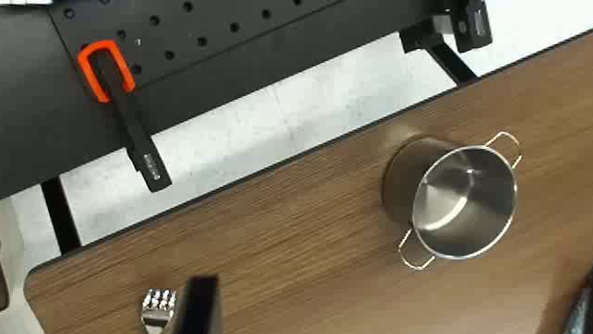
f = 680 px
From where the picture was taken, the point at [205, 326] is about 12.8 centimetres away.
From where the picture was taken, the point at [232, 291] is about 59.8 centimetres away.
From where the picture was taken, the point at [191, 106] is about 52.4 centimetres away.
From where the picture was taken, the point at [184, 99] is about 52.1 centimetres away.
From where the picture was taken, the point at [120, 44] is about 48.7 centimetres away.
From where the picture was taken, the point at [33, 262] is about 123.1 centimetres away.
